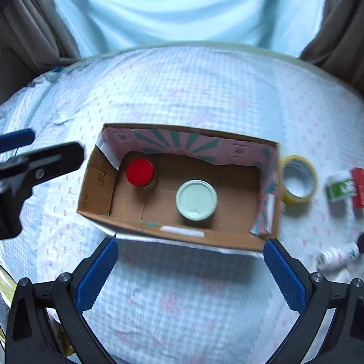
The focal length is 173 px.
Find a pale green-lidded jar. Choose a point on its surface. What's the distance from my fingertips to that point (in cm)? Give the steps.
Where the fingertips would meet: at (191, 239), depth ≈ 12.9 cm
Pale green-lidded jar: at (196, 199), depth ≈ 29.3 cm
Ahead = object depth - fingertip depth = 29.3 - 12.9 = 16.4 cm
Right of the fingertips ≈ 1.0 cm
Down from the fingertips ≈ -2.3 cm
Distance = √(ahead² + right² + down²) = √(16.4² + 1.0² + (-2.3)²) = 16.6 cm
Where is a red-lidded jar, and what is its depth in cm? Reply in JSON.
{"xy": [140, 172], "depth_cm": 30.8}
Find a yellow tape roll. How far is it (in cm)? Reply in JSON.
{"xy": [298, 179], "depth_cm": 32.1}
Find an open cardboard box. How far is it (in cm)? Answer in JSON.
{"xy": [94, 184], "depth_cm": 28.2}
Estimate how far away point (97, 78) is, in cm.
46.9
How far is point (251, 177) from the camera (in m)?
0.328
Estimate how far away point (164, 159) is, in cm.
35.2
